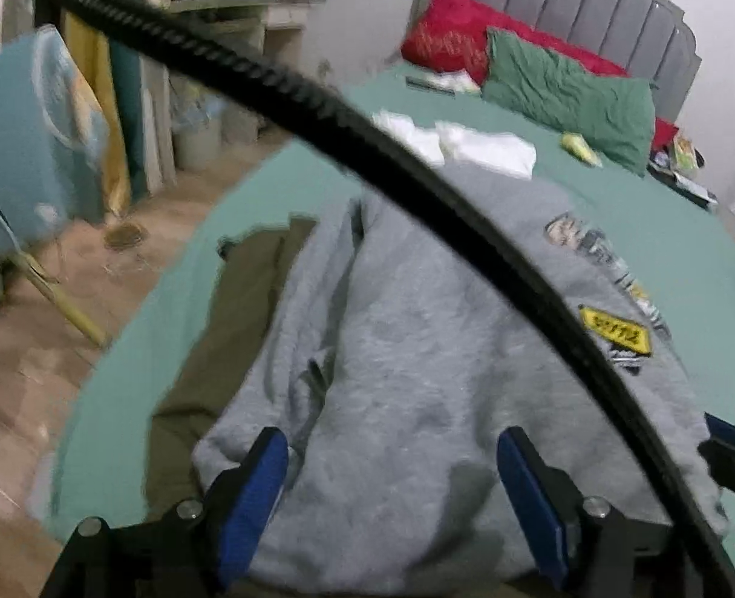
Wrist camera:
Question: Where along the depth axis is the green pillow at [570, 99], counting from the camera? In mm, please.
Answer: Approx. 1038 millimetres.

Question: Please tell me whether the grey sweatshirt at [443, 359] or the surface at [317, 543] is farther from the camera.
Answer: The grey sweatshirt at [443, 359].

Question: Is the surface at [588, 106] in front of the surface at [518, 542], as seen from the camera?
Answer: No.

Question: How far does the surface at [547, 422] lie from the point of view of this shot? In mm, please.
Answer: Approx. 115 millimetres.

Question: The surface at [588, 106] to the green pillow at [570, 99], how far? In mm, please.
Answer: Approx. 70 millimetres.

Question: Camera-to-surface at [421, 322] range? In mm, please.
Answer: Approx. 151 millimetres.

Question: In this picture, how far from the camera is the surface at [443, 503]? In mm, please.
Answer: Approx. 102 millimetres.

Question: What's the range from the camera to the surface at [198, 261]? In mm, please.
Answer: Approx. 310 millimetres.

